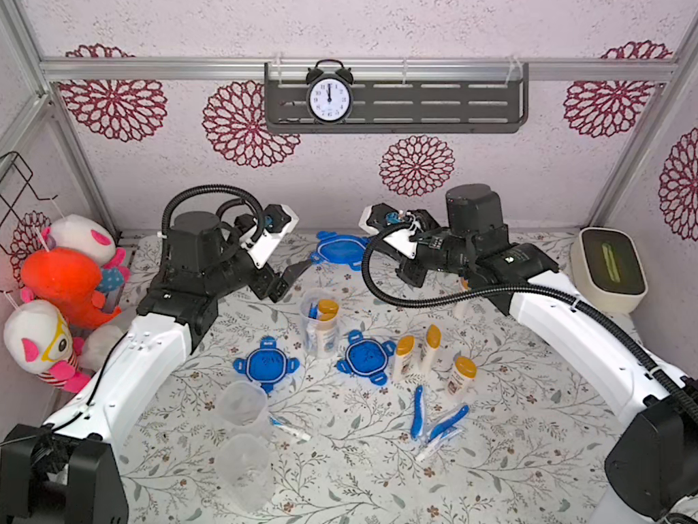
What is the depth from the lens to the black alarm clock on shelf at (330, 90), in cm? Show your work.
Physical span ~ 12.2 cm
Edges: (330, 58), (330, 123)
Span in the image = 123 - 58 = 65 px
Focal length ~ 510 px
Depth = focal length * physical span / span in the image = 510 * 12.2 / 65 = 95.7 cm
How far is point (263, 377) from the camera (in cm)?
99.0
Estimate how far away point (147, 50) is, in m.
0.94
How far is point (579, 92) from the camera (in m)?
1.01
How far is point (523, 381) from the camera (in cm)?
99.0
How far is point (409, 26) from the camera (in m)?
0.91
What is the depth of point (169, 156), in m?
1.12
